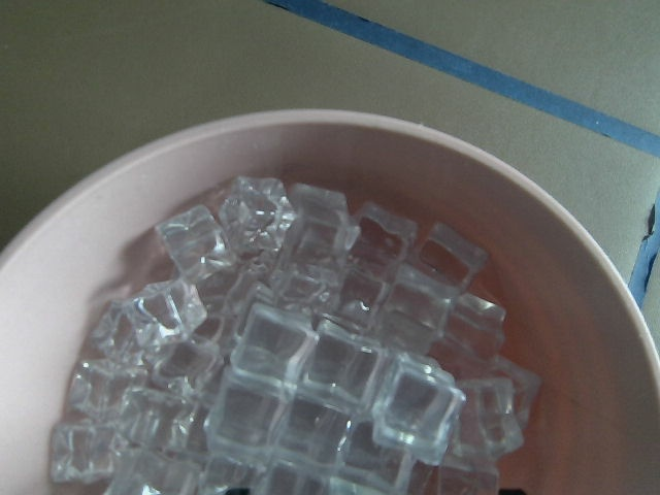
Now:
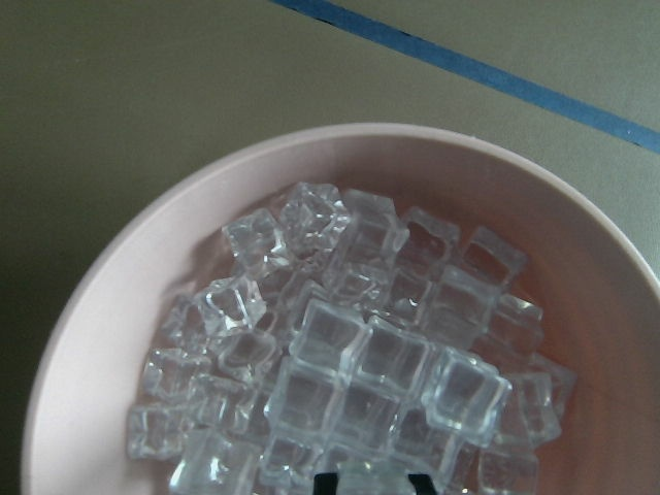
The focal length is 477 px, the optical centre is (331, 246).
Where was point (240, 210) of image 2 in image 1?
[175, 207]
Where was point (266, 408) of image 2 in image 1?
[206, 423]
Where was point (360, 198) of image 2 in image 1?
[308, 193]
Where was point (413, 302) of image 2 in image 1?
[363, 306]
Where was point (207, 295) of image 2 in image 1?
[140, 301]
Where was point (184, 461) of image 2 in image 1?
[114, 483]
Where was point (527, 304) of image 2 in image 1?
[489, 305]
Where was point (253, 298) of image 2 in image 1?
[191, 303]
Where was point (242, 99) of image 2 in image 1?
[188, 87]
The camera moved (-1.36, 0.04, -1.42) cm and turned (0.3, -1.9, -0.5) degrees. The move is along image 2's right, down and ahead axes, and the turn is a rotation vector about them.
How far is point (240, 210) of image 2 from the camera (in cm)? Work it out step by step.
Match in image 1: (175, 207)
Lens distortion: small
Corrected for the turn = (175, 207) rotated by (-0.3, 1.9, 0.5) degrees = (193, 209)
Parallax in x = 193 - 240 = -47 px
Pixels from centre = 193 - 331 = -138 px
Depth = (focal length * move right - pixels from centre * move ahead) / parallax = (477 * (-1.36) - (-138) * (-1.42)) / (-47) = (-648.72 - 195.96) / (-47) = -844.68 / (-47) = 18.0 cm
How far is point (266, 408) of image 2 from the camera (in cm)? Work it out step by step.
Match in image 1: (206, 423)
Lens distortion: small
Corrected for the turn = (206, 423) rotated by (-0.3, 1.9, 0.5) degrees = (221, 423)
Parallax in x = 221 - 266 = -45 px
Pixels from centre = 221 - 331 = -110 px
Depth = (focal length * move right - pixels from centre * move ahead) / parallax = (477 * (-1.36) - (-110) * (-1.42)) / (-45) = (-648.72 - 156.2) / (-45) = -804.92 / (-45) = 17.9 cm
